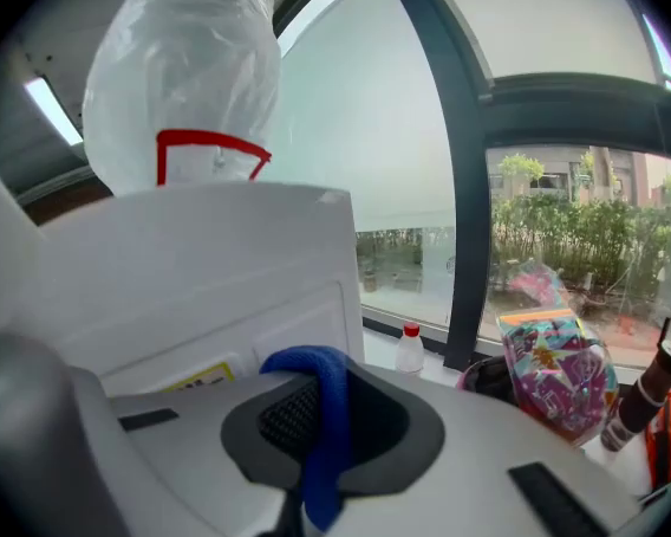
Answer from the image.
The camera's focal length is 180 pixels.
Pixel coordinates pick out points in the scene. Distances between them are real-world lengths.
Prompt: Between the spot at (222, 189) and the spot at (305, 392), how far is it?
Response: approximately 11.1 cm

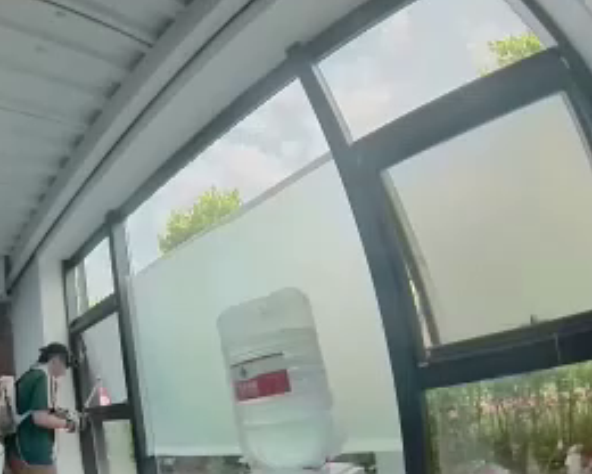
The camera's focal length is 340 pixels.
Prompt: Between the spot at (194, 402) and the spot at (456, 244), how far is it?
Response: approximately 146.4 cm

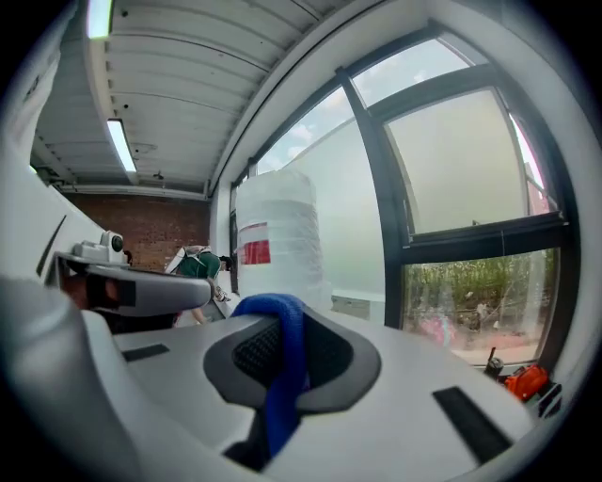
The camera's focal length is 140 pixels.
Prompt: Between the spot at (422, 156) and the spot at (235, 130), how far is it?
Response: approximately 197.0 cm

